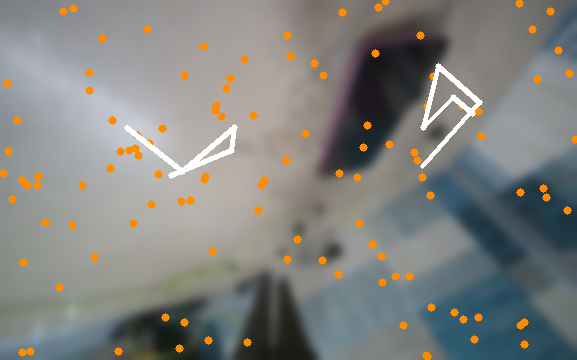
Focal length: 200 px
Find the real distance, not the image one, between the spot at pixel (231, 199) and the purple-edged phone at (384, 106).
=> The distance is about 16.7 cm.
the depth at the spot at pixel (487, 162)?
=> 45.2 cm, roughly.
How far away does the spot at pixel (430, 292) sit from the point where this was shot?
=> That's 49.6 cm.
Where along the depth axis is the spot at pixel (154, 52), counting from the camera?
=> Around 9.0 cm.
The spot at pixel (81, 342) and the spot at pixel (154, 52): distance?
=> 50.4 cm
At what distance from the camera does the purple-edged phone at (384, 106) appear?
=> That's 18.2 cm.
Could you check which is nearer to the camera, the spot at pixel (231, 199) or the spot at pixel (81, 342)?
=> The closer one is the spot at pixel (231, 199).
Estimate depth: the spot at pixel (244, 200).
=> About 21.6 cm.
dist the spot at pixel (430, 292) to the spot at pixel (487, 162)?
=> It's about 31.7 cm.
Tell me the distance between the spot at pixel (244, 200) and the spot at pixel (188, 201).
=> It comes to 5.7 cm.
